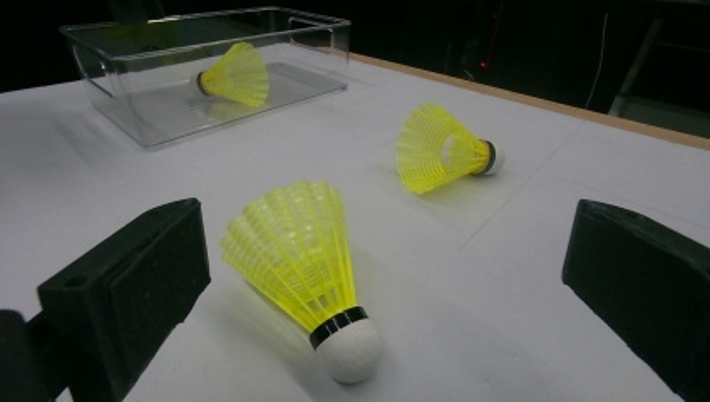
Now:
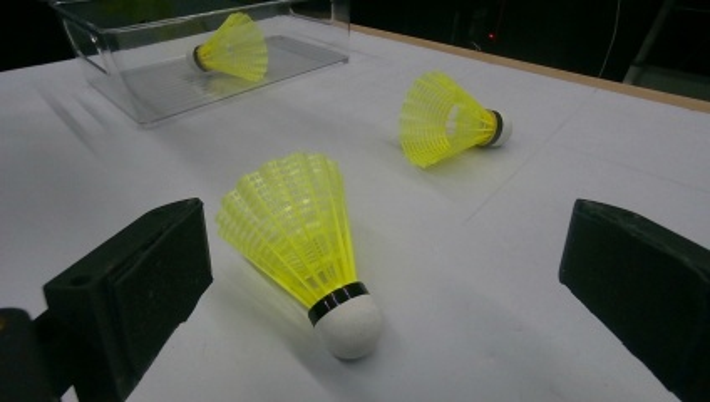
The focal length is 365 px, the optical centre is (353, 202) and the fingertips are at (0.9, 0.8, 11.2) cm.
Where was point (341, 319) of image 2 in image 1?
[342, 343]
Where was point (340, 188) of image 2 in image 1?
[341, 215]
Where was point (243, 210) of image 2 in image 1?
[248, 235]
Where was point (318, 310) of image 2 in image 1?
[320, 334]
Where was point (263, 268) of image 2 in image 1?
[266, 292]
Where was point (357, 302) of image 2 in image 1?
[357, 326]
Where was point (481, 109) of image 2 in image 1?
[475, 139]
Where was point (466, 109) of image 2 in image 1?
[460, 139]
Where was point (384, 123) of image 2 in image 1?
[381, 150]
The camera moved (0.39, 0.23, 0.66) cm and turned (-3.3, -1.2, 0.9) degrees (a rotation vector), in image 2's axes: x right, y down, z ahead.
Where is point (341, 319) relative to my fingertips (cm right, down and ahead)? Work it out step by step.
Match in image 1: (342, 343)
Lens distortion: small
Without the rotation = (342, 343) rotated by (3.3, 1.2, -0.9) degrees = (352, 319)
Shift in x = 352 − 341 = 11 px
Pixels from centre = 352 − 353 = -1 px
Depth = (focal length × move right − pixels from centre × move ahead) ÷ shift = (365 × 0.39 − (-1) × 0.66) ÷ 11 = (142.35 − (-0.66)) ÷ 11 = 143.01 ÷ 11 = 13.0 cm
Right of the camera = (x − centre x) × depth ÷ focal length = (341 − 353) × 13.0 ÷ 365 = -0.4 cm
Down from the camera = (y − centre y) × depth ÷ focal length = (319 − 202) × 13.0 ÷ 365 = 4.2 cm
Offset = (right, down, depth) − fingertips = (-0.4, 4.2, 13.0) − (0.9, 0.8, 11.2) = (-1.3, 3.4, 1.8) cm
Would the fingertips close on that exact spot? no
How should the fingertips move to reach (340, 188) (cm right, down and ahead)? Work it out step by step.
Match in image 1: (341, 215)
Lens distortion: small
Without the rotation = (341, 215) rotated by (3.3, 1.2, -0.9) degrees = (349, 194)
Shift in x = 349 − 340 = 9 px, too small to triangulate
Depth by eye ≈ 16.9 cm
Right of the camera = (x − centre x) × depth ÷ focal length = (340 − 353) × 16.9 ÷ 365 = -0.6 cm
Down from the camera = (y − centre y) × depth ÷ focal length = (188 − 202) × 16.9 ÷ 365 = -0.6 cm
Offset = (right, down, depth) − fingertips = (-0.6, -0.6, 16.9) − (0.9, 0.8, 11.2) = (-1.5, -1.4, 5.7) cm
Would the fingertips close on that exact spot? no
